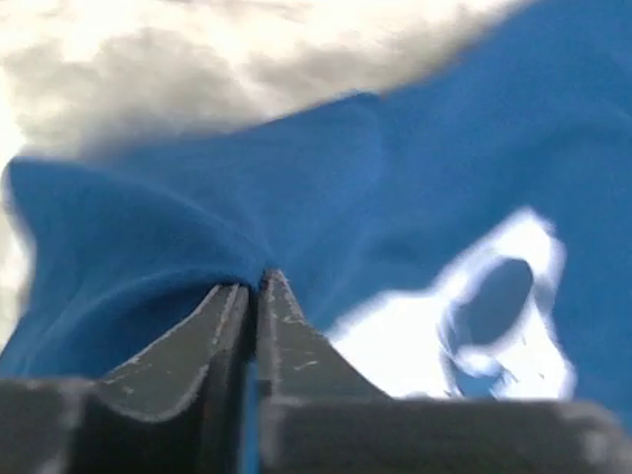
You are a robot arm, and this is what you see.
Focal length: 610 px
Between the spot at pixel [22, 176] and the spot at pixel [538, 235], the greater distance from the camera belongs to the spot at pixel [538, 235].
The z-distance from the camera to the spot at pixel [459, 267] is 360 mm.
From the lens, the spot at pixel [48, 226] is about 228 mm away.
